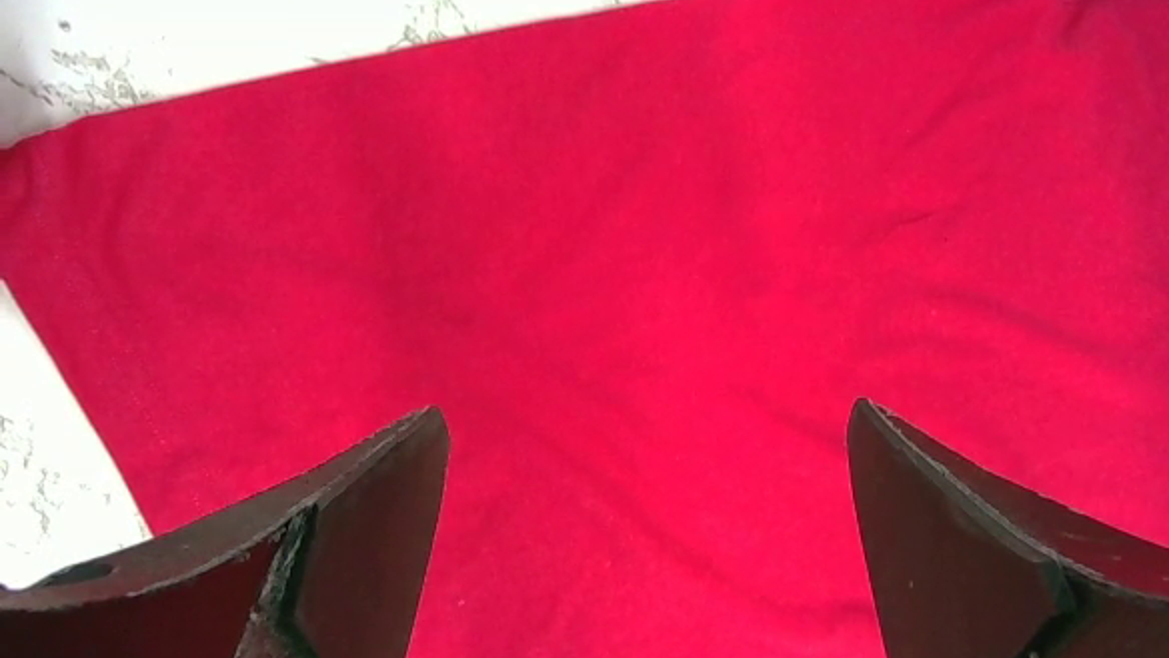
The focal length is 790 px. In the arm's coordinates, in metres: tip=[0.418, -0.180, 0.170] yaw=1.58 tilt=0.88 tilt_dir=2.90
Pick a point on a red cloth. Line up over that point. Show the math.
Red cloth: at (967, 193)
Where the gripper would land: (530, 364)
Gap right in the picture ≈ 0.194 m
Gap up in the picture ≈ 0.070 m
Picture right, in the arm's axes = (cos(yaw), sin(yaw)) = (cos(1.58), sin(1.58)) = (-0.009, 1.000)
Picture up, in the arm's axes = (-sin(yaw), cos(yaw)) = (-1.000, -0.009)
Move = gap right × picture right + gap up × picture up = 0.194 × (-0.009, 1.000) + 0.070 × (-1.000, -0.009) = (-0.072, 0.193) m
Goal = tip + move = (0.418, -0.180) + (-0.072, 0.193) = (0.346, 0.013) m
Length of the move = √((-0.072)² + 0.193²) = 0.206 m
Lined up before moving (within 0.02 m)? 0.206 ≥ 0.02, so no
